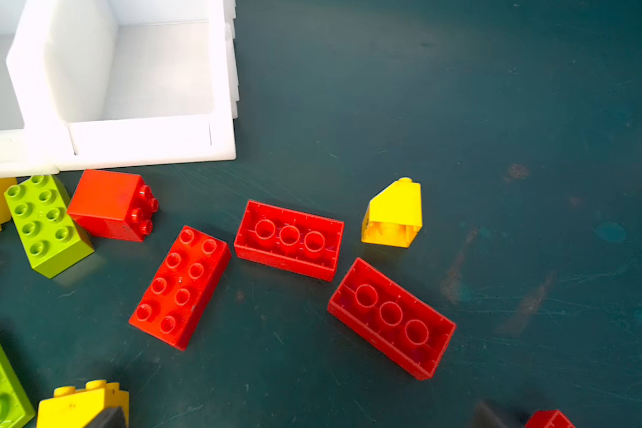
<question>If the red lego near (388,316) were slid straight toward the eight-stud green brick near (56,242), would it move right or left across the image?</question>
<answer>left</answer>
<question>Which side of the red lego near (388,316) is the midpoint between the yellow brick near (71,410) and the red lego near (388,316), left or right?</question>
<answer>left</answer>
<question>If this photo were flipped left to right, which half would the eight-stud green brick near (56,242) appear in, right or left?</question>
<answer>right</answer>
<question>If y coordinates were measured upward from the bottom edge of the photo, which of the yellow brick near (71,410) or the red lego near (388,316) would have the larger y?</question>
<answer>the red lego</answer>
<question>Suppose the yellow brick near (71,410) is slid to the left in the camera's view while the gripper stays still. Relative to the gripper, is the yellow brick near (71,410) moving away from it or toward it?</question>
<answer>away from it</answer>
